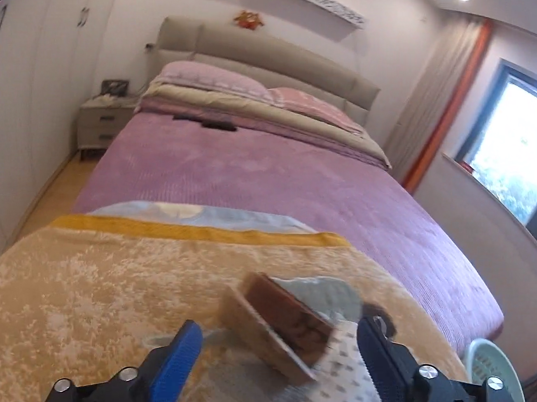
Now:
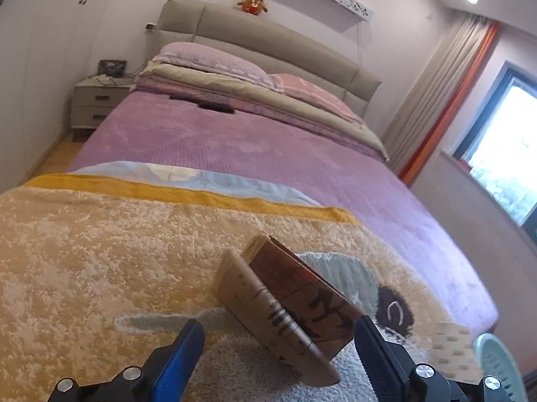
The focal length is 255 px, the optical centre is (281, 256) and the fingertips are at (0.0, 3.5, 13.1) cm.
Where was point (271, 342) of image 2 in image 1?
[265, 354]
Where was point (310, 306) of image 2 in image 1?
[294, 325]
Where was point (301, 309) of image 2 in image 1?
[287, 327]
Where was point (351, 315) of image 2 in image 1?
[327, 332]
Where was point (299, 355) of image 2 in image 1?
[284, 366]
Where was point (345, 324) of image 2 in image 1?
[322, 340]
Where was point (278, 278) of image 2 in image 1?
[268, 304]
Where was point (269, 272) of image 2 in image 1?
[260, 300]
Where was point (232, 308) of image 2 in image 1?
[234, 328]
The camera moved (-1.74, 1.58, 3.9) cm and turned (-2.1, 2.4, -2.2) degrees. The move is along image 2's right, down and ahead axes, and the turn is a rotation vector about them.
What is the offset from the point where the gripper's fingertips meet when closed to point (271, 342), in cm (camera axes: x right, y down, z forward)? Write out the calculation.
Match in image 1: (265, 354)
Lens distortion: too large to triangulate
Depth by eye ≈ 13.1 cm
Right of the camera ≈ -0.5 cm
Down from the camera ≈ 4.6 cm
From the fingertips = (right, down, depth) - fingertips = (-0.5, 4.6, 13.1) - (0.0, 3.5, 13.1) = (-0.5, 1.1, 0.0) cm
If I closed now, would that point be between the fingertips? maybe
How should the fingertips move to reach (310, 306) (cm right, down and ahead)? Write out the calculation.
Match in image 1: (294, 325)
Lens distortion: small
With the camera's turn undone = (294, 325) rotated by (2.1, -2.4, 2.2) degrees = (281, 315)
Shift in x = 281 - 310 = -29 px
Pixels from centre = 281 - 281 = 0 px
Depth = (focal length × move right - pixels from centre × move ahead) / shift = (255 × (-1.74) - 0 × 3.9) / (-29) = (-443.7 - 0) / (-29) = -443.7 / (-29) = 15.3 cm
Right of the camera = (x - centre x) × depth / focal length = (310 - 281) × 15.3 / 255 = 1.7 cm
Down from the camera = (y - centre y) × depth / focal length = (306 - 256) × 15.3 / 255 = 3.0 cm
From the fingertips = (right, down, depth) - fingertips = (1.7, 3.0, 15.3) - (0.0, 3.5, 13.1) = (1.7, -0.5, 2.2) cm
If I closed now, would that point be between the fingertips? no
